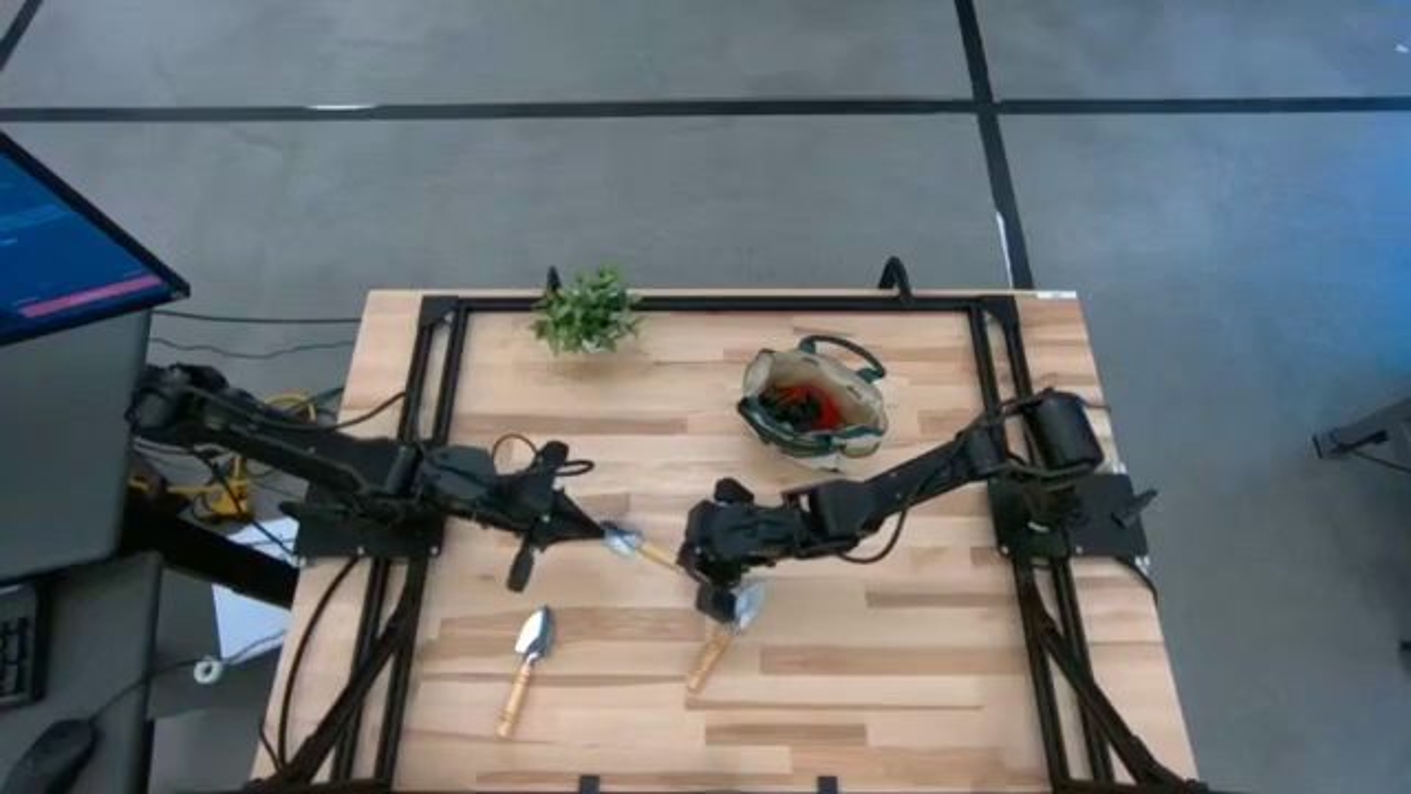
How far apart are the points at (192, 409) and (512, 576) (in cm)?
39.4
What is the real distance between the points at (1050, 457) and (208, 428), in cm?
85.9
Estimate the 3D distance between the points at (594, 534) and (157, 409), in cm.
48.8
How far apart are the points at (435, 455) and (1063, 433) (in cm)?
63.7
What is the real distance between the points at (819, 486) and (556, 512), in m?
0.323
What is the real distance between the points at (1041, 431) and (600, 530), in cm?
51.3
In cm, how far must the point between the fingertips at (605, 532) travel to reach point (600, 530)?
0.9
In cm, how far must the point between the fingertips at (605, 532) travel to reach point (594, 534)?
1.7
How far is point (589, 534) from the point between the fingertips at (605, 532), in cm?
2.2
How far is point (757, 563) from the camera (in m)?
0.858
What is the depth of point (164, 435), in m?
0.734
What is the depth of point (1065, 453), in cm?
66.7
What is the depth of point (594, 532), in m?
0.868
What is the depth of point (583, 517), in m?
0.869
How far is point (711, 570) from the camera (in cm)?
88.5
